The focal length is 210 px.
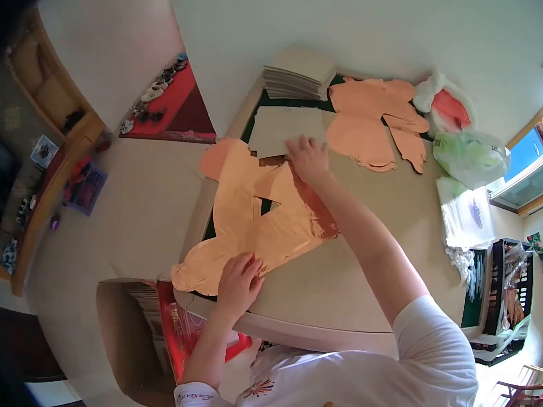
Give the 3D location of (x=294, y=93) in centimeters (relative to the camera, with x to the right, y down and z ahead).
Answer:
(6.7, -35.3, 61.2)

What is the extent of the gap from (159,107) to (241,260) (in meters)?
2.080

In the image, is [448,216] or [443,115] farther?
[443,115]

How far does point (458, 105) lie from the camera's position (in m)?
0.511

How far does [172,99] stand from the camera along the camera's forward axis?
1843 millimetres

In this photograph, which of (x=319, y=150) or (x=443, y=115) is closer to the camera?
(x=319, y=150)

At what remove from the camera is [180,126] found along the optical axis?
62.67 inches

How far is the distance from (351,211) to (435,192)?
36.6 centimetres

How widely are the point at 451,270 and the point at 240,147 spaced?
685 millimetres

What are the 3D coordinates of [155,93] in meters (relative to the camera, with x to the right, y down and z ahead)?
(-1.317, -1.190, 1.843)

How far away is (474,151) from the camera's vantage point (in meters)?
0.392

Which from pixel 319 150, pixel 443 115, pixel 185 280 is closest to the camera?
pixel 185 280

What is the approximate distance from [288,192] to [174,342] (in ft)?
1.656

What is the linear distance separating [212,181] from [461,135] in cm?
74.2

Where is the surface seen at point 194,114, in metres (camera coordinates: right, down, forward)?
(-0.691, -0.776, 1.656)

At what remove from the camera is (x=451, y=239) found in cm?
40.4

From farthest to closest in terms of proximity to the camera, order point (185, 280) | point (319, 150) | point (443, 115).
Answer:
point (443, 115) → point (319, 150) → point (185, 280)

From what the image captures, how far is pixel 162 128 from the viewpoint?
161.8 centimetres

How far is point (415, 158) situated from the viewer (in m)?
0.518

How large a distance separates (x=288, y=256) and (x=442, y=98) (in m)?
0.821

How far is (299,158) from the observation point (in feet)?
1.566

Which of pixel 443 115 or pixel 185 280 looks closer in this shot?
pixel 185 280

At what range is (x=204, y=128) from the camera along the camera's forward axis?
1569mm
